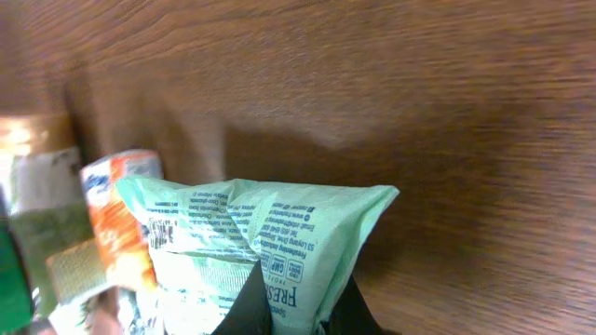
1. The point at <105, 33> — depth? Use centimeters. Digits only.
18.3
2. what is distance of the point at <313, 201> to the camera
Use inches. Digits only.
3.2
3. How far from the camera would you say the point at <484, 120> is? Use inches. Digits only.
2.9
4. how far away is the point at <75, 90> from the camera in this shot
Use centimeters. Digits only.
23.1
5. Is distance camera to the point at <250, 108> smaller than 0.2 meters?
Yes
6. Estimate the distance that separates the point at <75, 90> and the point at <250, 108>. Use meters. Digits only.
0.189
